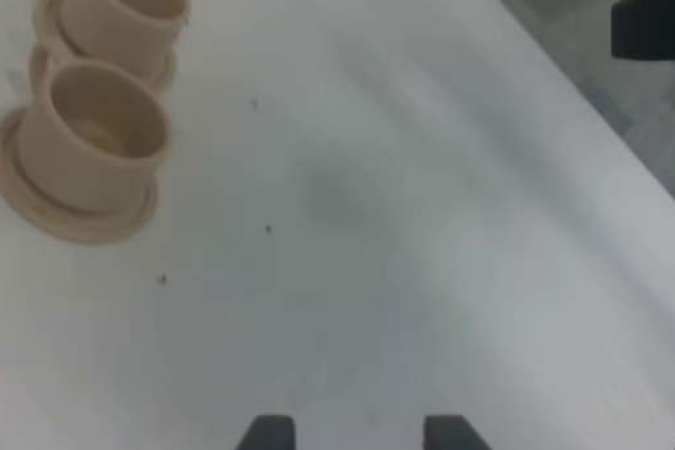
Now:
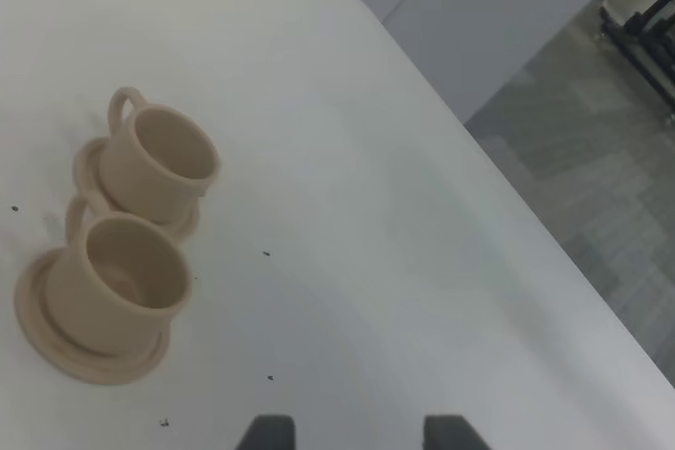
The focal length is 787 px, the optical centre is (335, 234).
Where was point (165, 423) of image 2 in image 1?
[162, 277]
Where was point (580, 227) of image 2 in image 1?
[590, 70]
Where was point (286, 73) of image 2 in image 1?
out of view
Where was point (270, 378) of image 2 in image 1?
[266, 229]
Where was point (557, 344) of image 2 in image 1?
[568, 176]
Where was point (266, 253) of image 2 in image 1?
[251, 102]
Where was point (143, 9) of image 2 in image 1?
out of view
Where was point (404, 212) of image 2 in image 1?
[400, 49]
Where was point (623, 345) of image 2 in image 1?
[637, 173]
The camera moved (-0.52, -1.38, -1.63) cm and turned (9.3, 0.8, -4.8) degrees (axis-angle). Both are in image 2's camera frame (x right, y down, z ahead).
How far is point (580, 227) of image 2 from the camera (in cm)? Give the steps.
Match in image 1: (590, 70)
Lens distortion: small
Corrected for the turn = (590, 70) rotated by (-9.3, -0.8, 4.8) degrees = (581, 221)
Disparity in y = 221 - 227 = -6 px, too small to triangulate
Depth by eye ≈ 200.4 cm
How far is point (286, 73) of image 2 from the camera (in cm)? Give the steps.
Match in image 1: out of view, so can't triangulate
Depth by eye ≈ 45.9 cm
